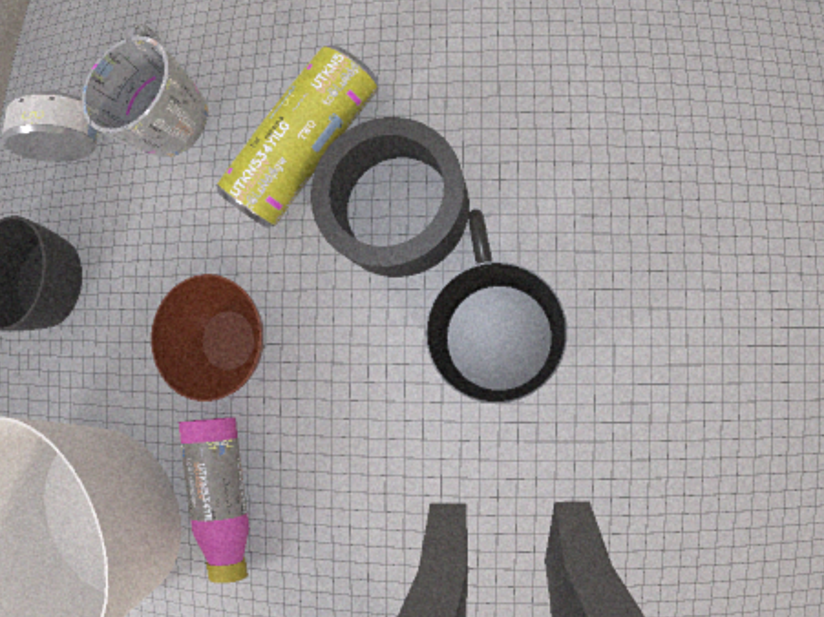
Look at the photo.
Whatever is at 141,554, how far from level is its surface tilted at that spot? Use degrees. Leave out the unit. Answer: 83
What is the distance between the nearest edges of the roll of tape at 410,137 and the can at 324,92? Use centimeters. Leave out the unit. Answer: 1.0
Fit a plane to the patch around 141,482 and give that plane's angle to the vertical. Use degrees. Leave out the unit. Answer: 8
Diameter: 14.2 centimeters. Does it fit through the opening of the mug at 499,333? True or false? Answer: false
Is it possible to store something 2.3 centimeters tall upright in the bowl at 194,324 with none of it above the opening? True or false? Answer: true
